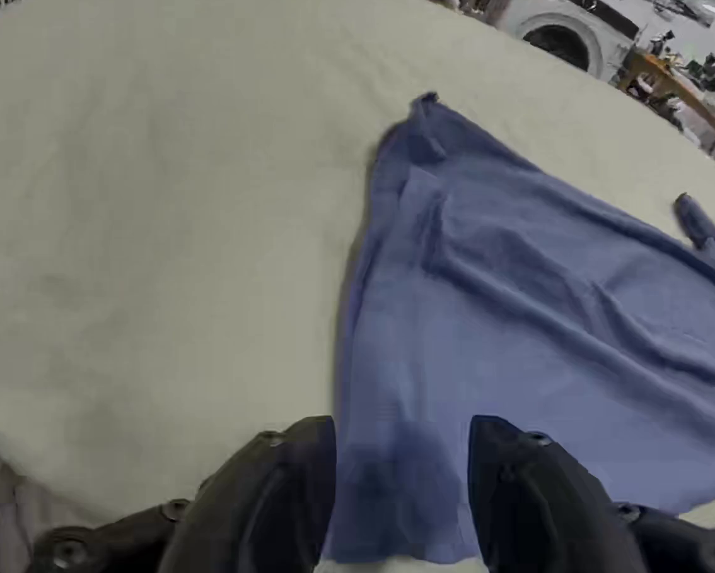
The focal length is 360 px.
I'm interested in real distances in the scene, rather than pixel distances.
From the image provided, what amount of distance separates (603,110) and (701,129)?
4.531m

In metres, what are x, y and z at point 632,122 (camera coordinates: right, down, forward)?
(0.665, -0.397, 0.636)

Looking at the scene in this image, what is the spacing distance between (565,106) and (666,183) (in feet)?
0.765

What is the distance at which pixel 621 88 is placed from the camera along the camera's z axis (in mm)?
1256

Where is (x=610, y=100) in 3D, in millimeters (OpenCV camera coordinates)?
(661, -491, 702)

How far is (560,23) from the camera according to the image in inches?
42.27

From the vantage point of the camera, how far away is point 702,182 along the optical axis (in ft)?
1.900

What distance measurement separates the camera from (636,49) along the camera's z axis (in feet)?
3.426

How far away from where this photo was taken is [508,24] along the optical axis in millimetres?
1159

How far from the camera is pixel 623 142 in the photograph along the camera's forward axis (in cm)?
49.4

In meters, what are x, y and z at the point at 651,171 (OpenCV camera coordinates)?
(0.508, -0.194, 0.460)

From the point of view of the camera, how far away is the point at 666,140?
2.224 feet

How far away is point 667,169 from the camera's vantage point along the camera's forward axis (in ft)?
1.672

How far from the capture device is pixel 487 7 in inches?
49.46
